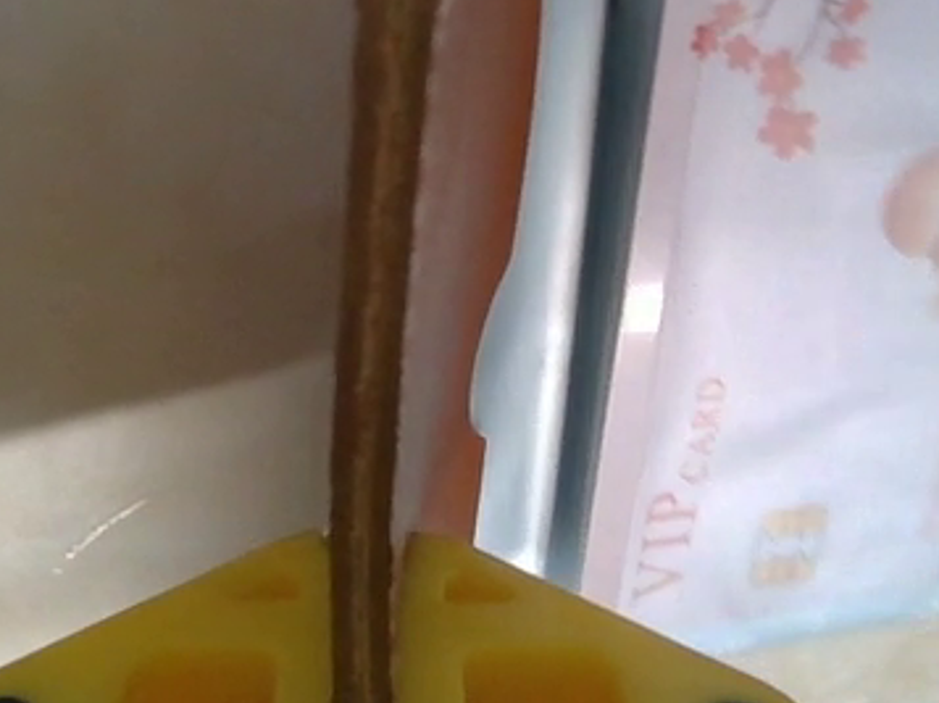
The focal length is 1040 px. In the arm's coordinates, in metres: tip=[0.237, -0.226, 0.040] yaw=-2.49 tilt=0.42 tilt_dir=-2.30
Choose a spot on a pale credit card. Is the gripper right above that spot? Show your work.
Pale credit card: at (879, 285)
Spot straight below the gripper: (270, 429)
Gap right in the picture ≈ 0.079 m
Gap up in the picture ≈ 0.009 m
Picture right, in the arm's axes = (cos(yaw), sin(yaw)) = (cos(-2.49), sin(-2.49)) = (-0.795, -0.606)
Picture up, in the arm's axes = (-sin(yaw), cos(yaw)) = (0.606, -0.795)
Move = gap right × picture right + gap up × picture up = 0.079 × (-0.795, -0.606) + 0.009 × (0.606, -0.795) = (-0.057, -0.055) m
Target = tip + move = (0.237, -0.226) + (-0.057, -0.055) = (0.180, -0.281) m
Length of the move = √((-0.057)² + (-0.055)²) = 0.079 m
Lined up (within 0.02 m)? 0.079 ≥ 0.02, so no
